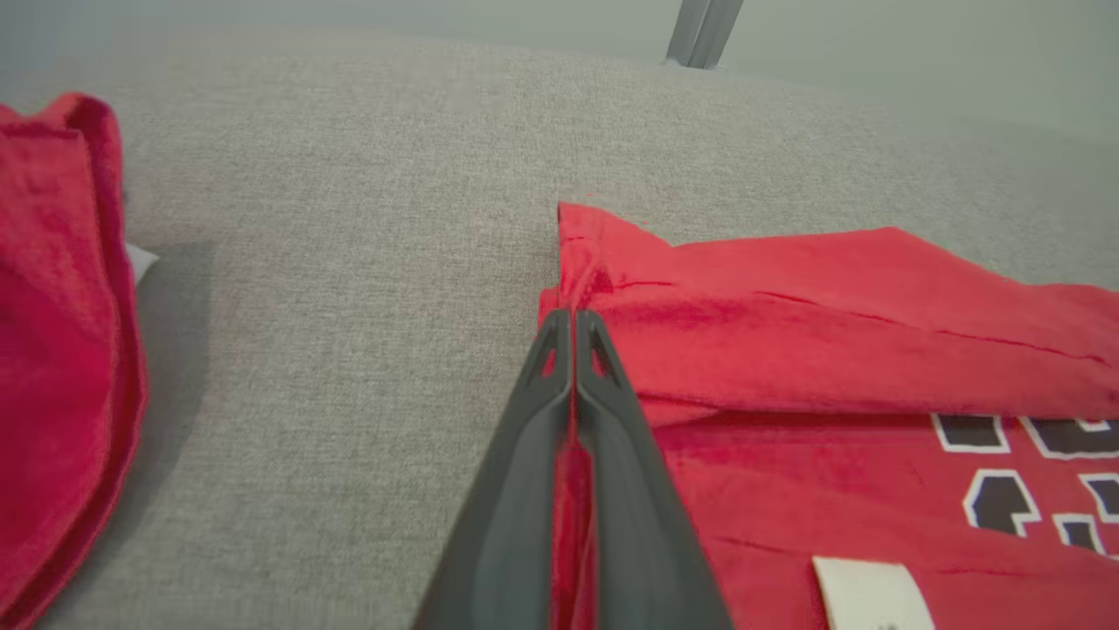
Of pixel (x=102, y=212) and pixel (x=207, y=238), pixel (x=207, y=238) is lower.
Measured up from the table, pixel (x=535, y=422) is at 5.8 cm.
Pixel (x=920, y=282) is 1.6 cm above the table.
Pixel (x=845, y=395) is 1.6 cm above the table.
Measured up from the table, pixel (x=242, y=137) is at 0.0 cm.
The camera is 13.0 cm above the table.
